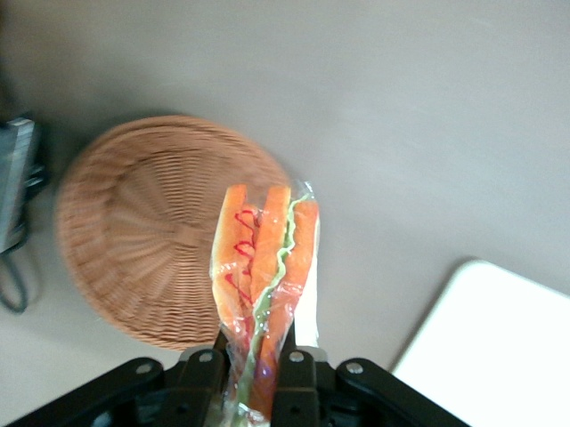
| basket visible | True |
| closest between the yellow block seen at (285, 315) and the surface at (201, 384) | Not found |
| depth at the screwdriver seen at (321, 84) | No screwdriver in view |
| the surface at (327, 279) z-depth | 47.8 cm |
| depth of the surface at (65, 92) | 40.6 cm |
